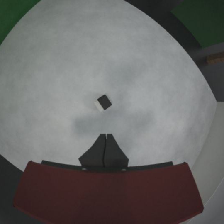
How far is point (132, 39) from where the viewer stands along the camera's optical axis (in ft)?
0.757

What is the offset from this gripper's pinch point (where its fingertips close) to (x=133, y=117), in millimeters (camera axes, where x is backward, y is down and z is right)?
(-121, -18, 59)

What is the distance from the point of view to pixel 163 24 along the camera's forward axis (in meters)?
0.907

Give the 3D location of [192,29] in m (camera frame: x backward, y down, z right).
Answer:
(-0.967, -1.292, 1.246)

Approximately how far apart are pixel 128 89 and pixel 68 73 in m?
0.139

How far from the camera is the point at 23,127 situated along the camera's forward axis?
7.49 inches

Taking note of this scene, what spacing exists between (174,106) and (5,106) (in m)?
0.467

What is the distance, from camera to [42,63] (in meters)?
0.188

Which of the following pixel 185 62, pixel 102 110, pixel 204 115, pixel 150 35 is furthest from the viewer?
pixel 204 115

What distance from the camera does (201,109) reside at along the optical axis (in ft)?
1.063

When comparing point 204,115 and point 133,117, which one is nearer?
point 133,117

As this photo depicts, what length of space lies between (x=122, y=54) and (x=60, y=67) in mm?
145

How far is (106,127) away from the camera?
0.783ft

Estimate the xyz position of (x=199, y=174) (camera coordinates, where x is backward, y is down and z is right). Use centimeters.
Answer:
(-30.3, 28.2, 39.1)

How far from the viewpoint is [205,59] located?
45.74 inches

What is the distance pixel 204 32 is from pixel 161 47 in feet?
5.640

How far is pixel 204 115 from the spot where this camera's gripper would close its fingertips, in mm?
450

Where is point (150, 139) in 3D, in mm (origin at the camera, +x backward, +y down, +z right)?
(-272, 75, 106)

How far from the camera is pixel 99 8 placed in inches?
7.79

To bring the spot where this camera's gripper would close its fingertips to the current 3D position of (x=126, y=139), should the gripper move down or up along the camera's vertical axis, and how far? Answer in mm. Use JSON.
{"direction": "down", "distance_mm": 37}

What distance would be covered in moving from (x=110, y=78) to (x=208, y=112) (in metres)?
0.469

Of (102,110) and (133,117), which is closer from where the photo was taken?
(102,110)

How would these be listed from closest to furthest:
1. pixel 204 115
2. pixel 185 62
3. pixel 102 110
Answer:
pixel 102 110 < pixel 185 62 < pixel 204 115

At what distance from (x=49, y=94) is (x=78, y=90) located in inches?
2.59

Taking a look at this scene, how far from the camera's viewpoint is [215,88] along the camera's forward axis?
1.302 meters
